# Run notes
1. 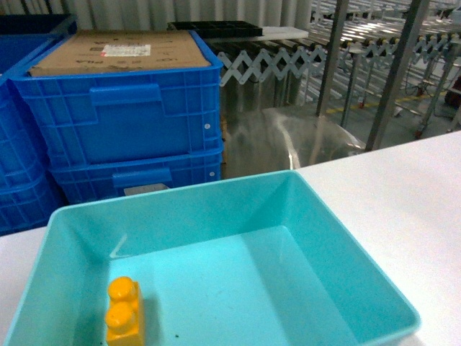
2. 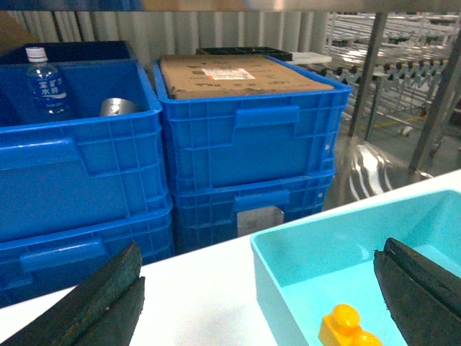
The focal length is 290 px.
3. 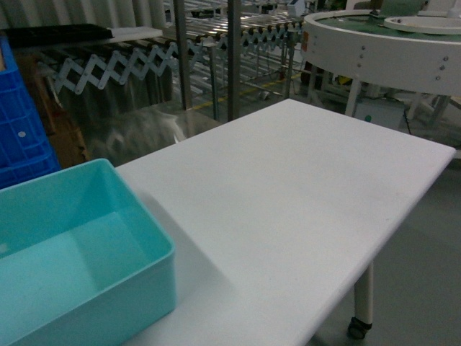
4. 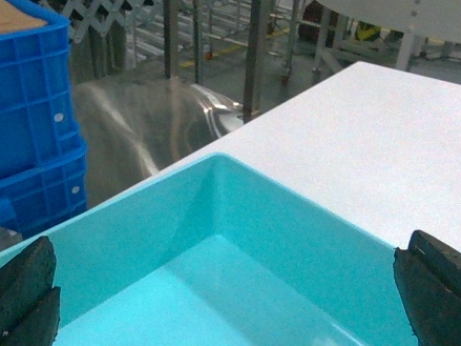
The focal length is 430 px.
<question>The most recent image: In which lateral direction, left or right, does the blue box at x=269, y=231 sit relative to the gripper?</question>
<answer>right</answer>
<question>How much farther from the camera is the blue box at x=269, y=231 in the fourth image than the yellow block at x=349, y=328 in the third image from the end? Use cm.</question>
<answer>12.1</answer>
